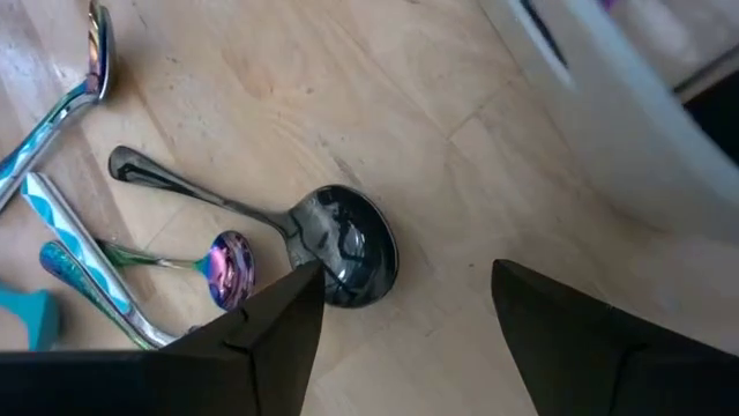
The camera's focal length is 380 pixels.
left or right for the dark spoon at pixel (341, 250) left
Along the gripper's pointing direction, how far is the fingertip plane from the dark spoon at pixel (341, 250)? roughly 1.3 cm
